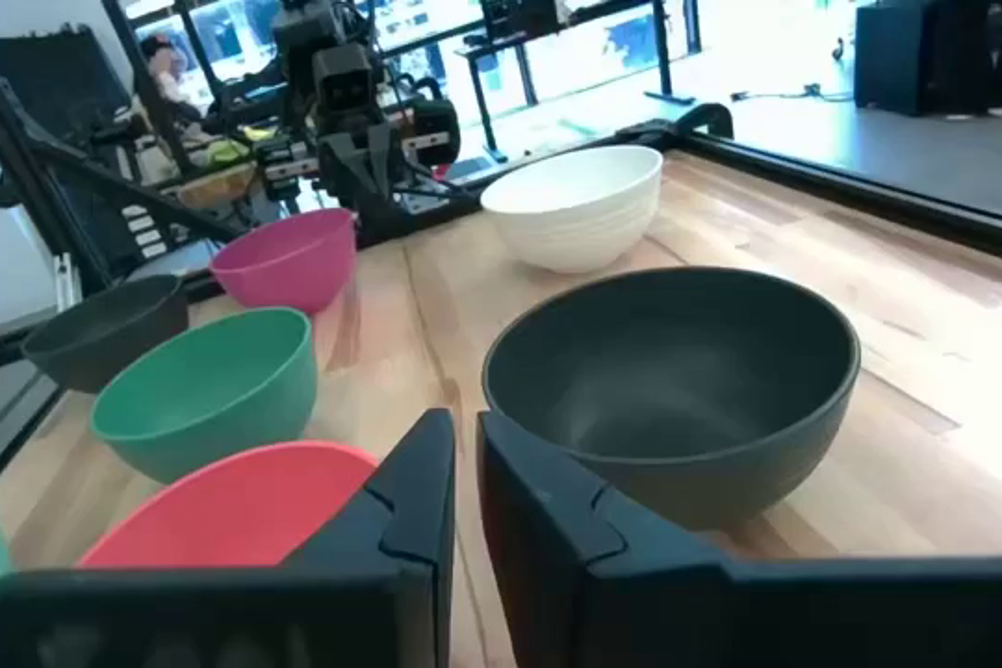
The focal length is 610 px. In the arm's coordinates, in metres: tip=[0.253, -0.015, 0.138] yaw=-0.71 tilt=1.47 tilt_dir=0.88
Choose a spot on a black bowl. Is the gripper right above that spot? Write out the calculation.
Black bowl: pixel (676, 370)
Spot straight below the gripper: below the picture
Offset right in the picture ~ 0.094 m
Offset up in the picture ~ 0.187 m
Picture right, in the arm's axes = (cos(yaw), sin(yaw)) = (cos(-0.71), sin(-0.71)) = (0.758, -0.652)
Picture up, in the arm's axes = (-sin(yaw), cos(yaw)) = (0.652, 0.758)
Move = offset right * picture right + offset up * picture up = 0.094 * (0.758, -0.652) + 0.187 * (0.652, 0.758) = (0.193, 0.080) m
Target = tip + move = (0.253, -0.015) + (0.193, 0.080) = (0.446, 0.065) m
Length of the move = sqrt(0.193**2 + 0.080**2) = 0.209 m
Lined up (within 0.02 m)? 0.209 >= 0.02, so no
